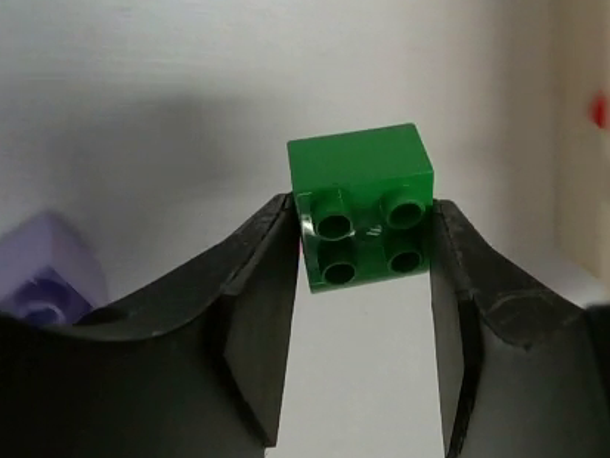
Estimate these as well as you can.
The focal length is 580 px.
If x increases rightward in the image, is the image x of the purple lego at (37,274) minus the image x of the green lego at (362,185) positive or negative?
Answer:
negative
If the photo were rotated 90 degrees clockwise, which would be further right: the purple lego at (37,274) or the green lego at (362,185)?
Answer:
the green lego
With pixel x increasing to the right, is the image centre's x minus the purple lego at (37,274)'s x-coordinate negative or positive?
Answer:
positive
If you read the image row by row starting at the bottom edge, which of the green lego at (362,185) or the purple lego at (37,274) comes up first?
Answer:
the purple lego
